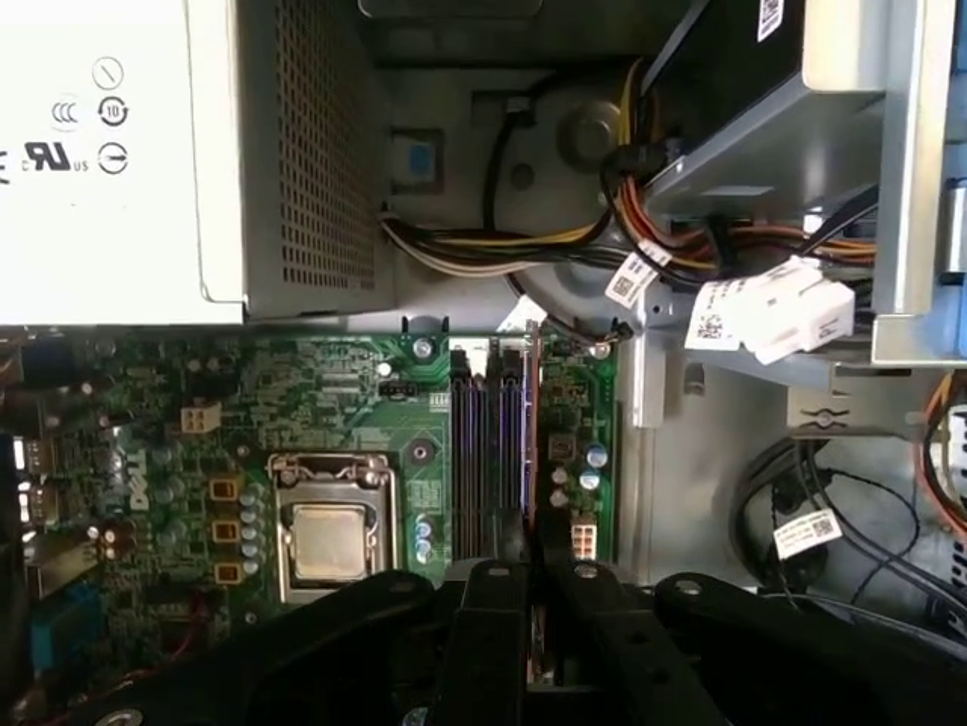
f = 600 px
Question: To move the power supply away from the middle of the image, do I slide it left or right?
a: left
b: right
Answer: a

Question: Would the silver processor need a longer hook than the power supply to pull it in to the camera?
a: yes
b: no
Answer: a

Question: Which of the power supply or the silver processor could a straight wire from the camera reach using the shorter length?
a: the power supply
b: the silver processor
Answer: a

